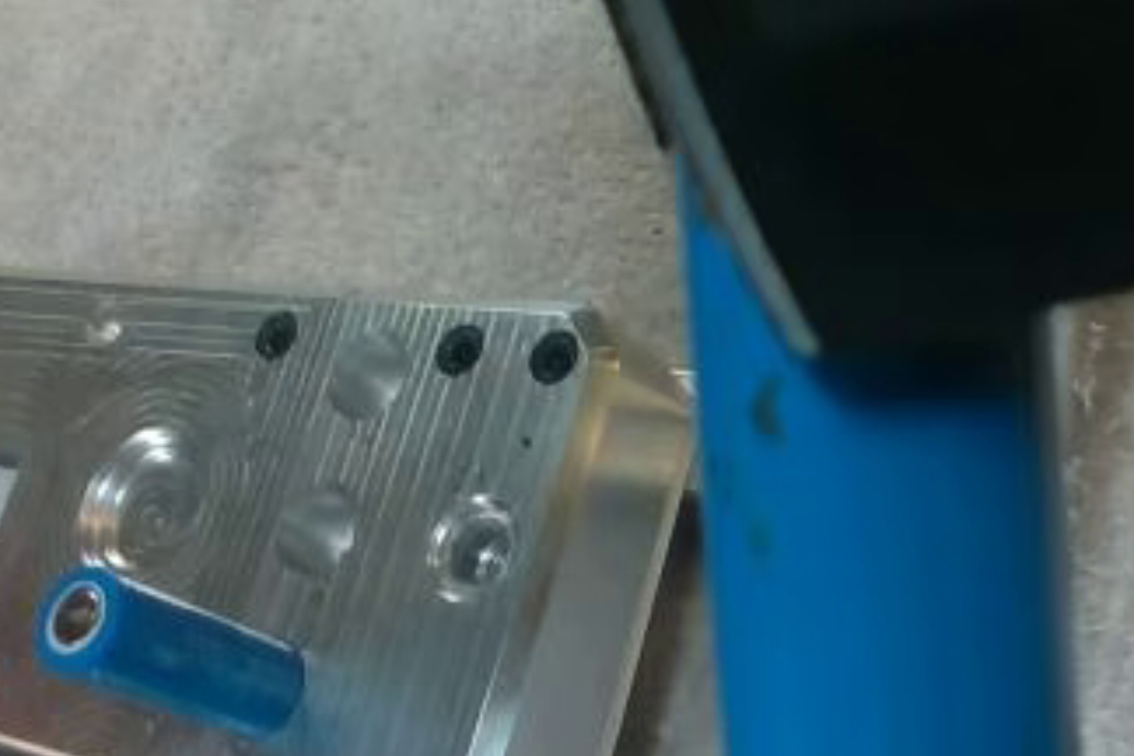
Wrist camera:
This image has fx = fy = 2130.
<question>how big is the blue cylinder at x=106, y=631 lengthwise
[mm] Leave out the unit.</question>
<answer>45</answer>
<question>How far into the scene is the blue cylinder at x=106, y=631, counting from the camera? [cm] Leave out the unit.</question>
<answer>33.0</answer>
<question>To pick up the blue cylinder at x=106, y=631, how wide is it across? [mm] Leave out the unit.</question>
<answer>17</answer>
